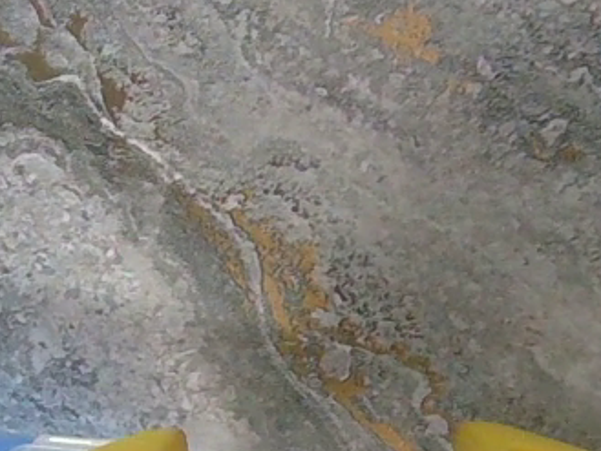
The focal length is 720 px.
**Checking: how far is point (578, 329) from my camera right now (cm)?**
9.7 cm

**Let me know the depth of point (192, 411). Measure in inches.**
4.7 in

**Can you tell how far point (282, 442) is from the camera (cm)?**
11.5 cm

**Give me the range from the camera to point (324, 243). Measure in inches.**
4.2 in

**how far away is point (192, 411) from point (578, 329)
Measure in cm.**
6.2 cm

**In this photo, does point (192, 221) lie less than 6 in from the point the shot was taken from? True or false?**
true

